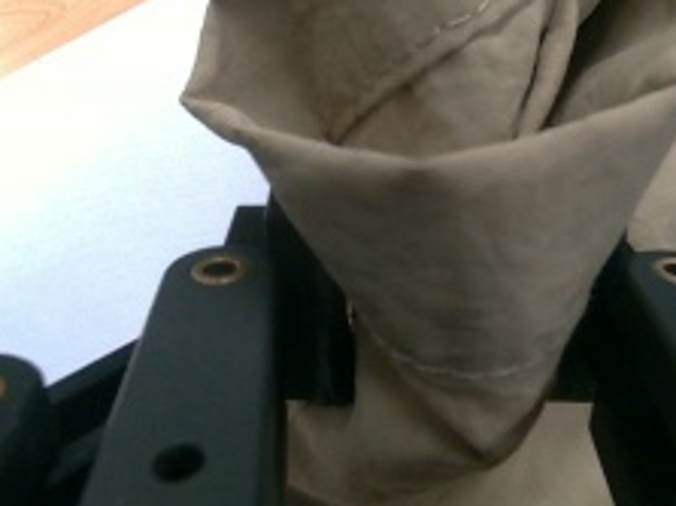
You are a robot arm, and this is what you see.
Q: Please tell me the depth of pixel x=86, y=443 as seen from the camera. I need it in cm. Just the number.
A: 7.2
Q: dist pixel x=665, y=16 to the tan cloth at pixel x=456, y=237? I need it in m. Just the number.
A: 0.047
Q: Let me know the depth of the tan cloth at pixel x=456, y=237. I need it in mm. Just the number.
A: 67
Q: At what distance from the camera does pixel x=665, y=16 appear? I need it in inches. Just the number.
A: 3.3
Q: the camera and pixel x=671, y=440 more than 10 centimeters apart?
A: No.
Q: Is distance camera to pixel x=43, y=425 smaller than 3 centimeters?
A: No.
